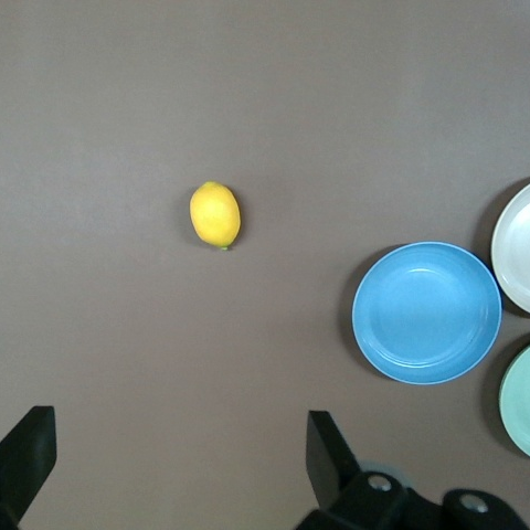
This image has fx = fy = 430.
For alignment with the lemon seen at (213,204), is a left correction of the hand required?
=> no
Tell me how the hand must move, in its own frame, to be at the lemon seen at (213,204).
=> right: 1.6 cm, up: 11.1 cm, forward: 39.5 cm
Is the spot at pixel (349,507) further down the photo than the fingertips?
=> yes
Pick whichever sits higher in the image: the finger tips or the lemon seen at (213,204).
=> the lemon seen at (213,204)
